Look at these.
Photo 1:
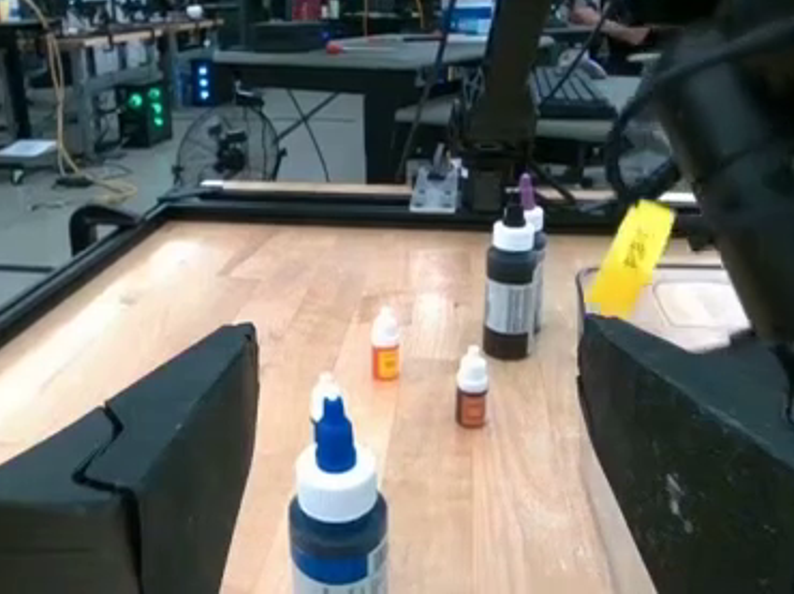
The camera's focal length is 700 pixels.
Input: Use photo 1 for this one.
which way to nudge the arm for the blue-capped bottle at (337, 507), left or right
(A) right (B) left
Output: B
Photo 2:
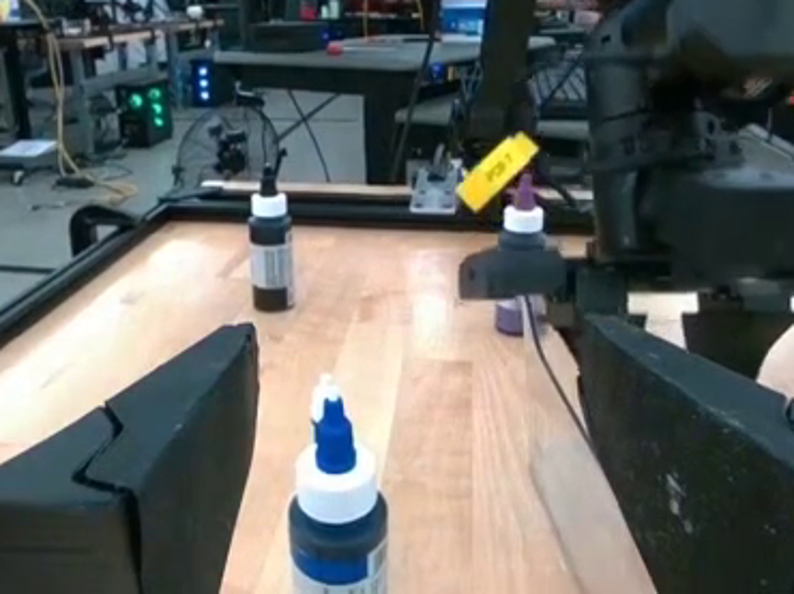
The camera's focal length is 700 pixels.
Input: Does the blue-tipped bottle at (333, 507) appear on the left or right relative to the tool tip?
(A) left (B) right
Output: A
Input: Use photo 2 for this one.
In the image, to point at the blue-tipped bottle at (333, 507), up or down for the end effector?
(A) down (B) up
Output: A
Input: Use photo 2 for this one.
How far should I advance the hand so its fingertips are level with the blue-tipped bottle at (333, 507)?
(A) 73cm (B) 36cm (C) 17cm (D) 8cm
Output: D
